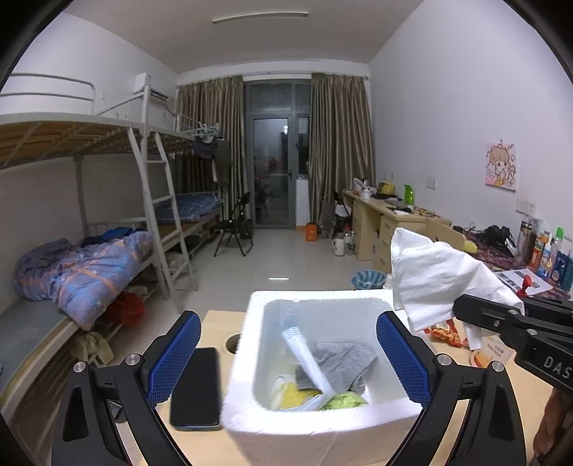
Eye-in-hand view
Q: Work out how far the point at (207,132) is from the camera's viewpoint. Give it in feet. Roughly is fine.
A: 8 feet
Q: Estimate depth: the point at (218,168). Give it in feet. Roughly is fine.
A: 10 feet
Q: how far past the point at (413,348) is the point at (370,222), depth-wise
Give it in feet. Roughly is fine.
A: 7 feet
